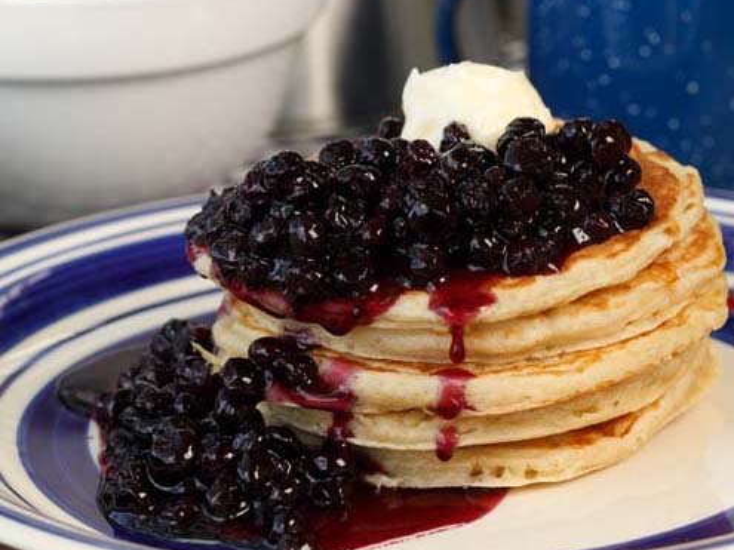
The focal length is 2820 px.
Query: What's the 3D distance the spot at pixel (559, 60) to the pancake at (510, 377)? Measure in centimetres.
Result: Just about 20.7 cm.
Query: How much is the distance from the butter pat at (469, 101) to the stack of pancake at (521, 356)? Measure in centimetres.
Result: Roughly 5.6 cm in a straight line.
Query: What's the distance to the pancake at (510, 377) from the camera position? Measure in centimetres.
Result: The pancake at (510, 377) sits about 55.7 cm away.
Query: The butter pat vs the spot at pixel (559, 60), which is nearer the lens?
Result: Closer: the butter pat
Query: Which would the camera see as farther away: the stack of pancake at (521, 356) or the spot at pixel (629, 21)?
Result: It would be the spot at pixel (629, 21).
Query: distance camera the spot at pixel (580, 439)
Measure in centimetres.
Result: Roughly 57.1 cm.
